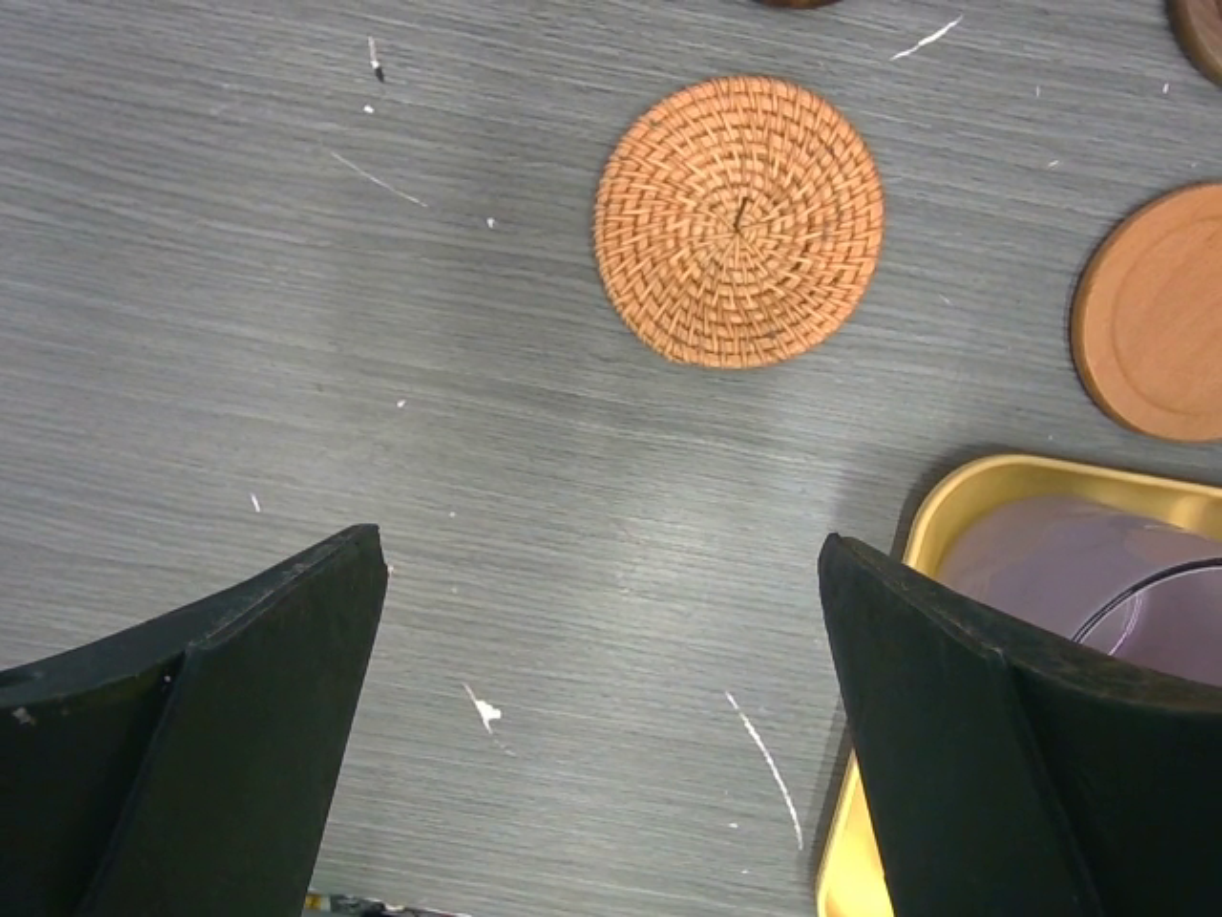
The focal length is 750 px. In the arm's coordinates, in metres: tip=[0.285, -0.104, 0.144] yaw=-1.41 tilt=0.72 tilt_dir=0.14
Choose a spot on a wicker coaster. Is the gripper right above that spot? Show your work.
Wicker coaster: pixel (739, 195)
Where the gripper would land: (600, 451)
Gap right in the image ≈ 0.047 m
Gap up in the image ≈ 0.090 m
Image right, in the arm's axes = (cos(yaw), sin(yaw)) = (cos(-1.41), sin(-1.41)) = (0.160, -0.987)
Image up, in the arm's axes = (-sin(yaw), cos(yaw)) = (0.987, 0.160)
Move = gap right × image right + gap up × image up = 0.047 × (0.160, -0.987) + 0.090 × (0.987, 0.160) = (0.096, -0.032) m
Target = tip + move = (0.285, -0.104) + (0.096, -0.032) = (0.381, -0.136) m
Distance to move = √(0.096² + (-0.032)²) = 0.101 m
Lined up (within 0.02 m)? 0.101 ≥ 0.02, so no
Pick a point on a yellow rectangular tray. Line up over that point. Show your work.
Yellow rectangular tray: pixel (850, 889)
Where the gripper would land: (600, 451)
Gap right in the image ≈ 0.106 m
Gap up in the image ≈ -0.185 m
Image right, in the arm's axes = (cos(yaw), sin(yaw)) = (cos(-1.41), sin(-1.41)) = (0.160, -0.987)
Image up, in the arm's axes = (-sin(yaw), cos(yaw)) = (0.987, 0.160)
Move = gap right × image right + gap up × image up = 0.106 × (0.160, -0.987) + (-0.185) × (0.987, 0.160) = (-0.166, -0.134) m
Target = tip + move = (0.285, -0.104) + (-0.166, -0.134) = (0.119, -0.238) m
Distance to move = √((-0.166)² + (-0.134)²) = 0.213 m
Lined up before the move (within 0.02 m)? 0.213 ≥ 0.02, so no
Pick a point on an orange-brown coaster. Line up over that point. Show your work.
Orange-brown coaster: pixel (1148, 306)
Where the gripper would land: (600, 451)
Gap right in the image ≈ 0.191 m
Gap up in the image ≈ 0.054 m
Image right, in the arm's axes = (cos(yaw), sin(yaw)) = (cos(-1.41), sin(-1.41)) = (0.160, -0.987)
Image up, in the arm's axes = (-sin(yaw), cos(yaw)) = (0.987, 0.160)
Move = gap right × image right + gap up × image up = 0.191 × (0.160, -0.987) + 0.054 × (0.987, 0.160) = (0.084, -0.180) m
Target = tip + move = (0.285, -0.104) + (0.084, -0.180) = (0.369, -0.284) m
Distance to move = √(0.084² + (-0.180)²) = 0.199 m
Lined up before the move (within 0.02 m)? 0.199 ≥ 0.02, so no
